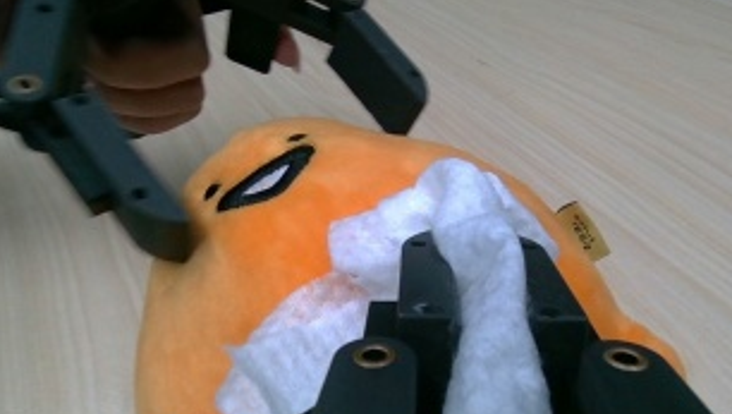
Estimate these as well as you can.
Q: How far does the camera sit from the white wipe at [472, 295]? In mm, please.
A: 82 mm
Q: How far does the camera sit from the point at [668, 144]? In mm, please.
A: 287 mm
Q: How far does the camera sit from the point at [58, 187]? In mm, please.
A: 309 mm
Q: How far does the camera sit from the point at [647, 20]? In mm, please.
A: 418 mm
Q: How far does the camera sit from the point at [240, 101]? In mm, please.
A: 369 mm
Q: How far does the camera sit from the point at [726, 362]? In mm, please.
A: 180 mm
